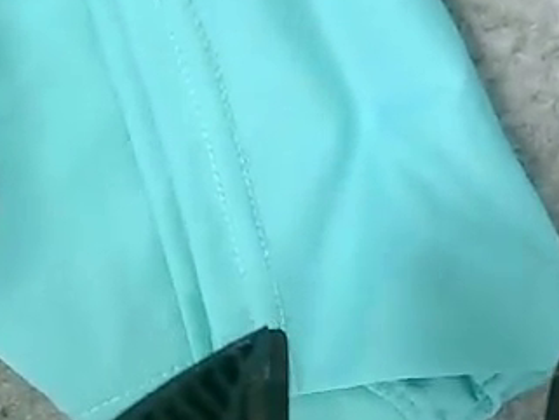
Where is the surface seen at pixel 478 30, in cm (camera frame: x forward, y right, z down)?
(18.3, 4.7, -4.2)

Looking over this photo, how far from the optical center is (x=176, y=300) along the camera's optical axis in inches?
7.96

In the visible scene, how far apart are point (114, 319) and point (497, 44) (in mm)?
117

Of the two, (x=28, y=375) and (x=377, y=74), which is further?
(x=28, y=375)

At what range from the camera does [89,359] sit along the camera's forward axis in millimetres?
205

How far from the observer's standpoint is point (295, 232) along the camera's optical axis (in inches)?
7.59

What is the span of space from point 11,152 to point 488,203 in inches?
4.45

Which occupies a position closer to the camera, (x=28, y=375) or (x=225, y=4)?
(x=225, y=4)

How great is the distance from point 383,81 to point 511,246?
51 mm

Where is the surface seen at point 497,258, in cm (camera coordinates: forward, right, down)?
(18.9, 5.3, 1.2)

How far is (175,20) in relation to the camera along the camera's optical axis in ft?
0.59

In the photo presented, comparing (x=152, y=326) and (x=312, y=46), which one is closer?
(x=312, y=46)

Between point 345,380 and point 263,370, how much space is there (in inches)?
2.97

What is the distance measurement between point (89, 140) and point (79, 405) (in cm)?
7.0

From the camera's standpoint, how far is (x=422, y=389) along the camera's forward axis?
0.646 ft

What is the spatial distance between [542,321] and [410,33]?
7.8 centimetres

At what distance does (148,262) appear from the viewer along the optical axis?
19.9 centimetres

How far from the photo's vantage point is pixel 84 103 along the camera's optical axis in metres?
0.19

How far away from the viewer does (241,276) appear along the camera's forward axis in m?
0.20

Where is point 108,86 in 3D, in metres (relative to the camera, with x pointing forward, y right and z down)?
(0.185, -0.039, -0.028)

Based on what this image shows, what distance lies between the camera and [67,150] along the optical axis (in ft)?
0.62
